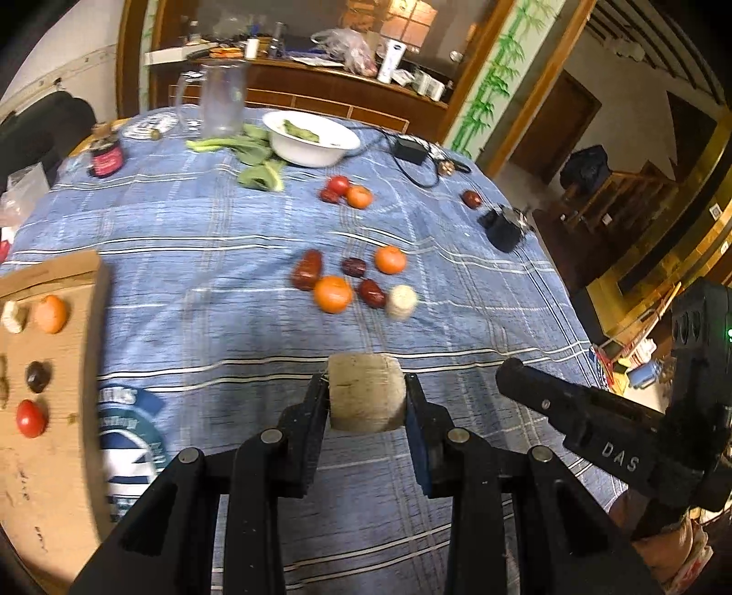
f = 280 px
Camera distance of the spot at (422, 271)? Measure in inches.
around 12.3 inches
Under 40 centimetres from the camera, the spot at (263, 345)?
yes
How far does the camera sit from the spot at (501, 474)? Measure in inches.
around 2.4 inches
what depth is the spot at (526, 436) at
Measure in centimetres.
around 23.3 centimetres
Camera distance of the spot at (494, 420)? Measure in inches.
around 9.2 inches
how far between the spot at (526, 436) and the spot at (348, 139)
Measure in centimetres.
around 47.3 centimetres
